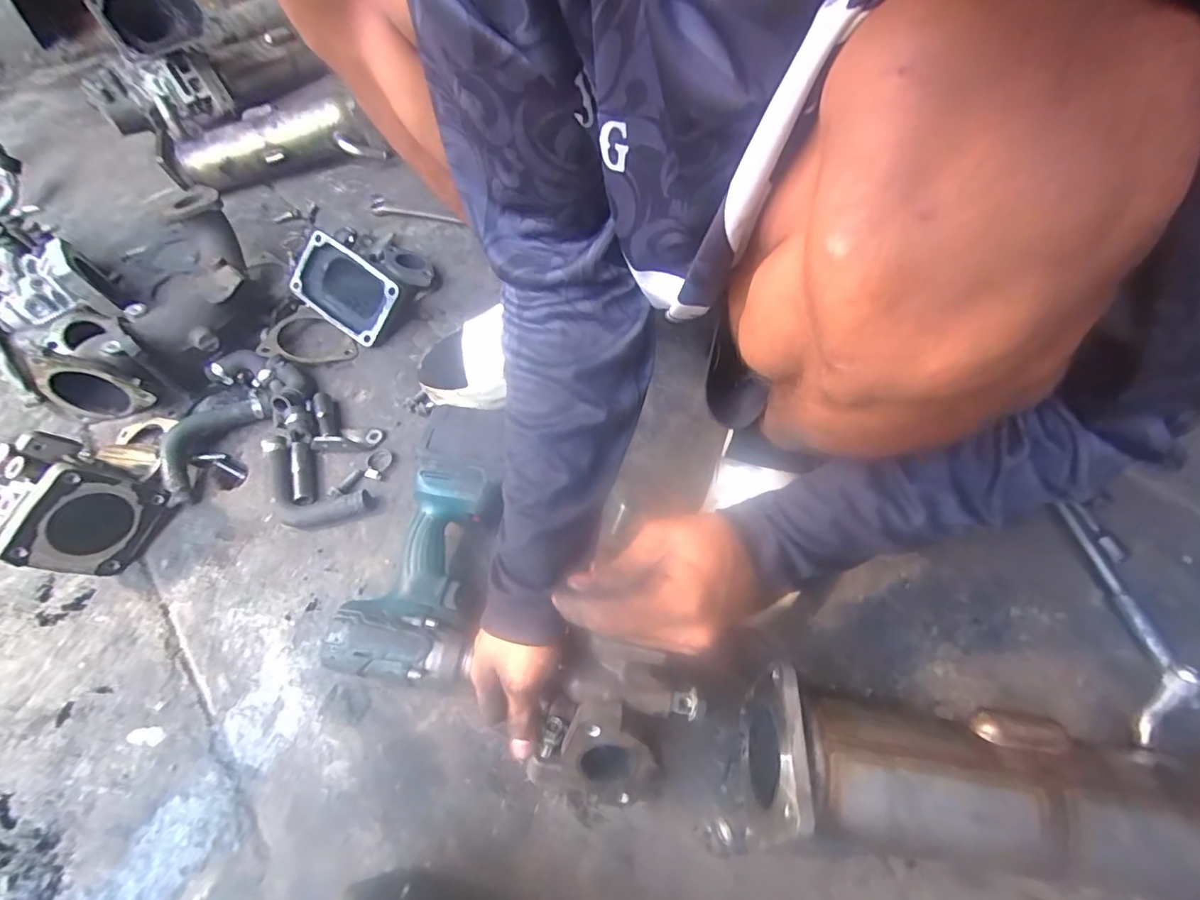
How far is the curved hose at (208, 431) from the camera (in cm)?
64.6
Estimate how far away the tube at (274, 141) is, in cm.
93.2
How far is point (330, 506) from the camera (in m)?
0.588
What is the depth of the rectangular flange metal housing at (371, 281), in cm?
75.7
